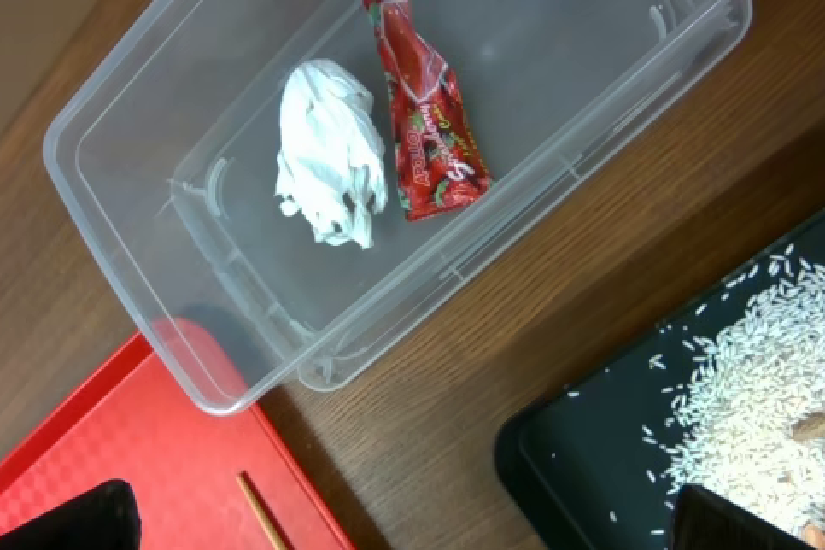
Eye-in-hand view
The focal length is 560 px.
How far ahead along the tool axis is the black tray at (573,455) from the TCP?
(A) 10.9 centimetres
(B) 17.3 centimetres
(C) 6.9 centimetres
B
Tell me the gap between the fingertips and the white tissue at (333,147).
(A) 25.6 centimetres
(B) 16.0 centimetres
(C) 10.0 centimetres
A
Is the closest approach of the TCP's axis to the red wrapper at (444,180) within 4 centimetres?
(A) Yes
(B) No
A
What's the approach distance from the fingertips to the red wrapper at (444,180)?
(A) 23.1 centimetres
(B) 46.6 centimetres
A
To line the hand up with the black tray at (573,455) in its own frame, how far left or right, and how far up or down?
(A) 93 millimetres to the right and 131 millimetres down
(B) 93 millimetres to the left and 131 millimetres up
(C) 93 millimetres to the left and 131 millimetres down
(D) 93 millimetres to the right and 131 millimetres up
A
